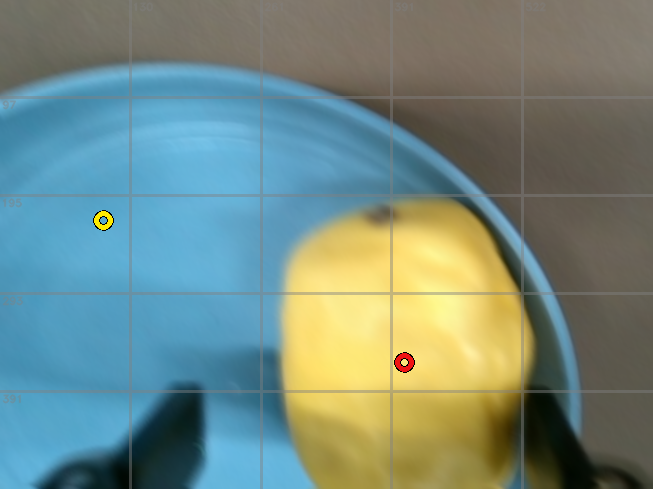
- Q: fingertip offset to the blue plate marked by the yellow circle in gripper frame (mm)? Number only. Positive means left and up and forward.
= (+72, +52, +0)
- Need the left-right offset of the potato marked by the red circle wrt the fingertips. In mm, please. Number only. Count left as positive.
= -10
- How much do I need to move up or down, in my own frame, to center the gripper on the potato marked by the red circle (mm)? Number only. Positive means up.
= +28
